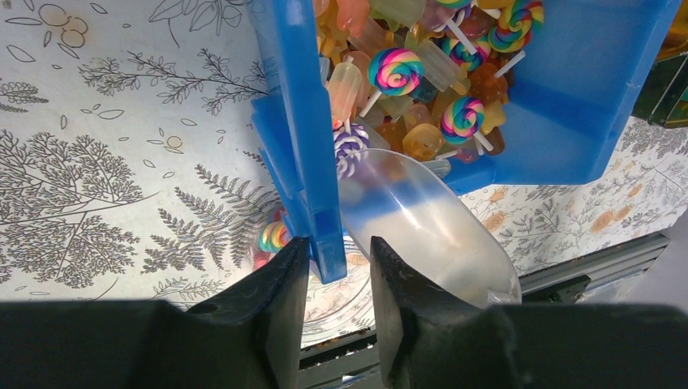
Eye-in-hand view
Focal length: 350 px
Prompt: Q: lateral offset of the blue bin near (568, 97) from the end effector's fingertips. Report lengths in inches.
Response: 4.2 inches right.

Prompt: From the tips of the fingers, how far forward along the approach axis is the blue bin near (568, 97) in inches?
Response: Around 2.4 inches.

